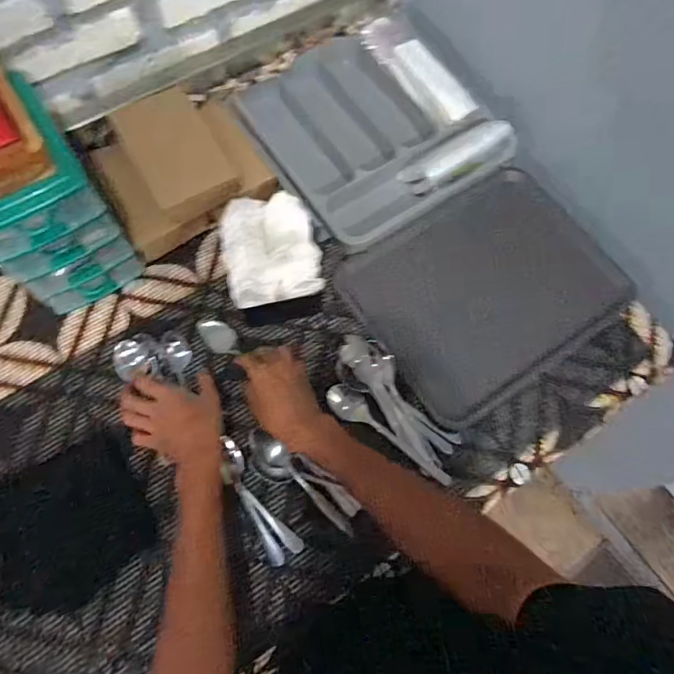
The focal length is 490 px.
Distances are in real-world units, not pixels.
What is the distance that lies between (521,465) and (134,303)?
0.562 m

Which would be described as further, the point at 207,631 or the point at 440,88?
the point at 440,88

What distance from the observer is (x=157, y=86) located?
0.714 meters

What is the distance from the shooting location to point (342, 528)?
0.591 m

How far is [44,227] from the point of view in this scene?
529 mm

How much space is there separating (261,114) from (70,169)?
12.40 inches

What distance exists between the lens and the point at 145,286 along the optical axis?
693mm

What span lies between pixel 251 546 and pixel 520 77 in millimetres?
748

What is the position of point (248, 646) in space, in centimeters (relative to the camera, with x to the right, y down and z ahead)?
(-9.9, 34.5, 54.3)

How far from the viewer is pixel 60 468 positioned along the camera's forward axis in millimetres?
613

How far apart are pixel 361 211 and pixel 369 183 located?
47 mm

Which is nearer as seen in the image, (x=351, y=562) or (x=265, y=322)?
(x=351, y=562)

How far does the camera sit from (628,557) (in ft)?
4.257

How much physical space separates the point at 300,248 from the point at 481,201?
0.308 metres

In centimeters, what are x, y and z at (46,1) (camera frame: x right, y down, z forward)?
(-33.1, -38.2, 55.6)

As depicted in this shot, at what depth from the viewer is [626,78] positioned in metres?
0.605

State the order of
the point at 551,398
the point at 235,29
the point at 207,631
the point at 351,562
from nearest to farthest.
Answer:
the point at 207,631, the point at 351,562, the point at 551,398, the point at 235,29

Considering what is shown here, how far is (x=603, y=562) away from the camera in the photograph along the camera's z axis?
133.5 cm

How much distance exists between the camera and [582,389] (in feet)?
2.142

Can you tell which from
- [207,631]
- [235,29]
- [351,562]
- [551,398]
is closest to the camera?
[207,631]

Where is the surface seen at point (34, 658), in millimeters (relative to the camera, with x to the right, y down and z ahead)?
(-336, 357, 542)

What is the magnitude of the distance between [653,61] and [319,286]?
47.0 cm
